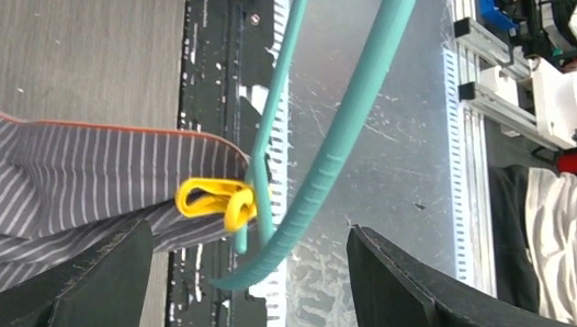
please estimate depth for the point at (45, 138)
Roughly is fine. -> 28 cm
What is the Euclidean distance between the point at (464, 120) and the point at (576, 18)? Roughly is fine. -> 350 cm
is the point at (350, 300) behind the point at (576, 18) depth-wise -> no
How far into the scene is the point at (520, 274), counting from the camera? Roughly is fine. -> 96 cm
Find the depth of the point at (477, 0). Roughly is fine. -> 301 cm
Does the camera see the point at (464, 120) at a greater distance than the point at (200, 63)? -> yes
need distance the point at (200, 63) to the point at (520, 274)
Roughly is fine. -> 81 cm
